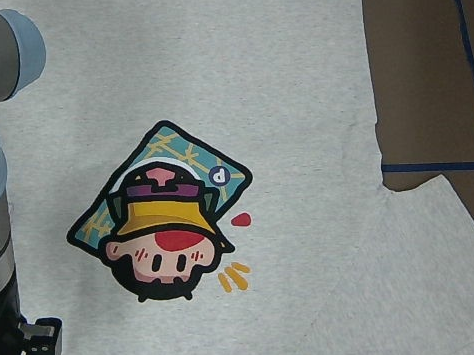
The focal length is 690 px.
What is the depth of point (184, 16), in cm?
92.5
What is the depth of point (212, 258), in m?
0.791
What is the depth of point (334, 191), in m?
0.832
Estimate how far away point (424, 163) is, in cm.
85.3
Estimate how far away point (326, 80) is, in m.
0.893
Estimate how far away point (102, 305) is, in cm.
76.5
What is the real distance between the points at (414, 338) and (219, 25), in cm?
44.7
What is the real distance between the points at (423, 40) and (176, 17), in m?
0.333
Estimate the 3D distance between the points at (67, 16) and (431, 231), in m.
0.533
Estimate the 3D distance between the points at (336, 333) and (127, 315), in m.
0.231
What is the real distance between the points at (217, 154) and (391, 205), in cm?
21.5
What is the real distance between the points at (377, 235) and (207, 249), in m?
0.200
